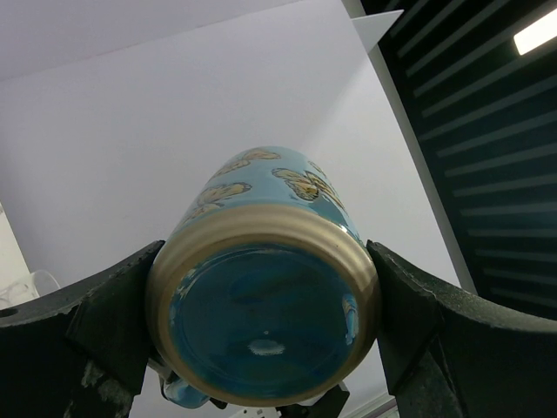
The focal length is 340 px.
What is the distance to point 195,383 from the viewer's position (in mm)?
118

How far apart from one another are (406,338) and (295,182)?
68 mm

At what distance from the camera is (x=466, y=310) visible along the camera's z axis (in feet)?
0.26

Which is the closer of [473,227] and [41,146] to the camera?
[41,146]

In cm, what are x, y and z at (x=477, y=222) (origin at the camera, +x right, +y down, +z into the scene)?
(148.0, 8.4, 257.7)

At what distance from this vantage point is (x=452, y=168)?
2.57m

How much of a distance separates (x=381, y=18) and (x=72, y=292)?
110.8cm

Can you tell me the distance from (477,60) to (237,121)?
1867mm

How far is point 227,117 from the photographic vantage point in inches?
32.52

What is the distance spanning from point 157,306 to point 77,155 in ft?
2.58

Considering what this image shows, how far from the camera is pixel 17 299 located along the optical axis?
0.58m

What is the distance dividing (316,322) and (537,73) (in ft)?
7.36

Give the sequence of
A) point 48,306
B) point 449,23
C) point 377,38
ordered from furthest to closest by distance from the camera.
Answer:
point 449,23
point 377,38
point 48,306

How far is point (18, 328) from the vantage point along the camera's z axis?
0.212ft

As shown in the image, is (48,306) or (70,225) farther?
(70,225)

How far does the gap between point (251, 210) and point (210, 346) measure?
0.166 feet

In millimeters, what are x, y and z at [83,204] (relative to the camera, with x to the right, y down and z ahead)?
(-444, -16, 748)

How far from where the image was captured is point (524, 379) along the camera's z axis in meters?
0.06

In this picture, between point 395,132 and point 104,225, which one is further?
point 395,132

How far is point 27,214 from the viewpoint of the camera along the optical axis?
0.72 meters

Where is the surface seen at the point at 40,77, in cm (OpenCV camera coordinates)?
(-54.3, -29.8, 74.8)

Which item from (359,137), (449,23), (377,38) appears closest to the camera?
(359,137)

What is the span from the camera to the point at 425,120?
2583 millimetres
